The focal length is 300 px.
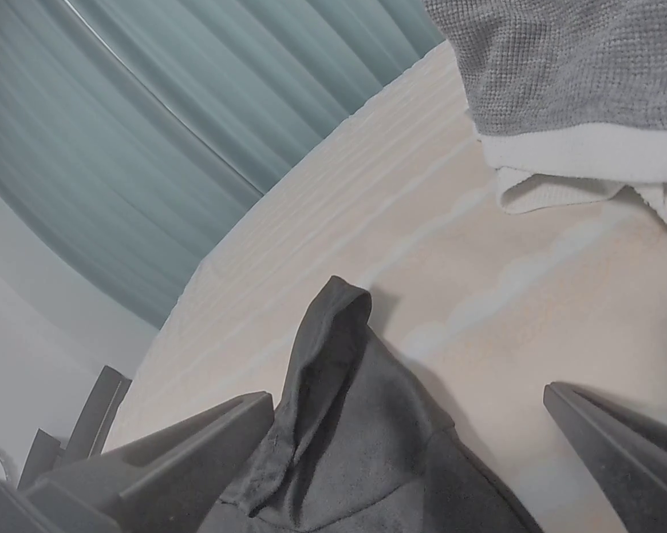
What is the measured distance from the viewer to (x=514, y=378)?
8.9 cm

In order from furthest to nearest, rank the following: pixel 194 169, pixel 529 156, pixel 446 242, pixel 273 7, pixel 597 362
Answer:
pixel 194 169 → pixel 273 7 → pixel 446 242 → pixel 529 156 → pixel 597 362

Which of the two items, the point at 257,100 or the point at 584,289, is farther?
the point at 257,100

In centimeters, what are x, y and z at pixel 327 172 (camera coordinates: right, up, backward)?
(-1.5, 17.4, -54.1)

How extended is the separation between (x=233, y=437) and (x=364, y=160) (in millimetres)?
388

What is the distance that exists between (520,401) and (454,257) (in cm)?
8.6

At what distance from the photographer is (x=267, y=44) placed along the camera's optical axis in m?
1.062

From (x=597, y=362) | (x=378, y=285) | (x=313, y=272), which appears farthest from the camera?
(x=313, y=272)

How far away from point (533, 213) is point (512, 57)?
90 mm

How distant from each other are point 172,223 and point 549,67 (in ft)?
6.300

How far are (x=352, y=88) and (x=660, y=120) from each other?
1.303 meters

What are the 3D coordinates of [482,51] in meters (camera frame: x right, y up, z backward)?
(0.083, 0.128, -0.134)

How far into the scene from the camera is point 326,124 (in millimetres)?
1262

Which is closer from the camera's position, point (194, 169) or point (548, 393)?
point (548, 393)

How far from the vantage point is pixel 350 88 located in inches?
45.19

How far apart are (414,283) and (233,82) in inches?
54.72

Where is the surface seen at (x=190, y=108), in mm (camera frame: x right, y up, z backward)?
(-702, 714, -1260)

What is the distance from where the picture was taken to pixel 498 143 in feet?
0.477

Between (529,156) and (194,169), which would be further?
(194,169)

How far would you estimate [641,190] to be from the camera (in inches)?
2.56

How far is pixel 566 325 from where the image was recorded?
0.273ft

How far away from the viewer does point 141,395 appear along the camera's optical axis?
26.08 inches

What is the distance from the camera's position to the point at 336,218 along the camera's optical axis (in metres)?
0.331
